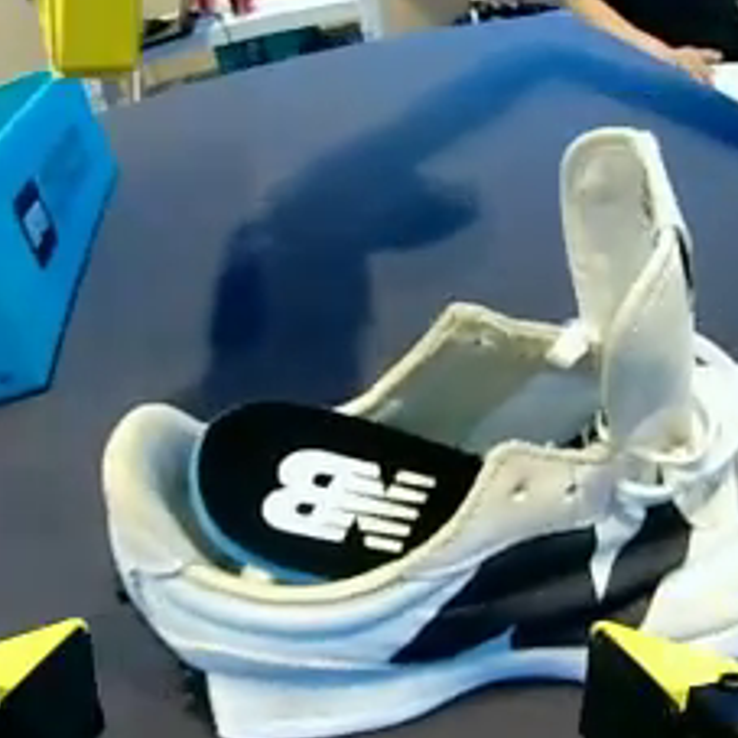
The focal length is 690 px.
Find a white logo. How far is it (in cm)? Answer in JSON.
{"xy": [326, 495], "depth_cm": 19.7}
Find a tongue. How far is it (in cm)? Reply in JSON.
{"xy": [622, 225], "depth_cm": 16.9}
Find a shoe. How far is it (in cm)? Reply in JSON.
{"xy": [616, 456], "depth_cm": 17.3}
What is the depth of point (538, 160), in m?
0.53
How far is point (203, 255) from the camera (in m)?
0.51
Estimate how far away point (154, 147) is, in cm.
73.1
